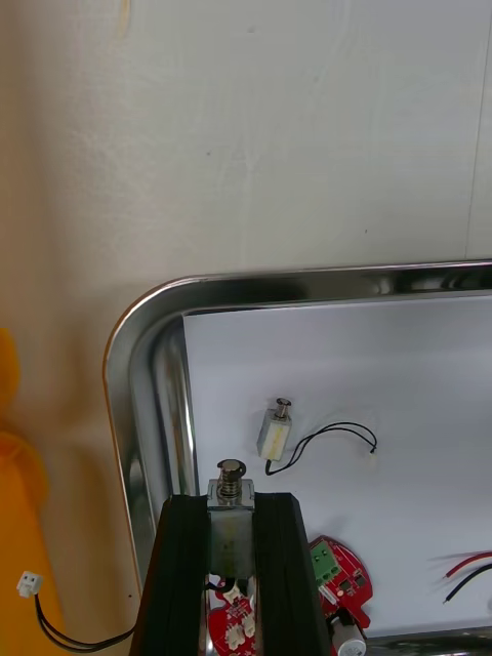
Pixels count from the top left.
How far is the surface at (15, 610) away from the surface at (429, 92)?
324 mm
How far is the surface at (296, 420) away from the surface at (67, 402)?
109 mm
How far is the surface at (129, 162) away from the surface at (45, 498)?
169 mm
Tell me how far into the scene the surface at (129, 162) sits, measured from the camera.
159 mm
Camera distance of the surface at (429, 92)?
156 mm
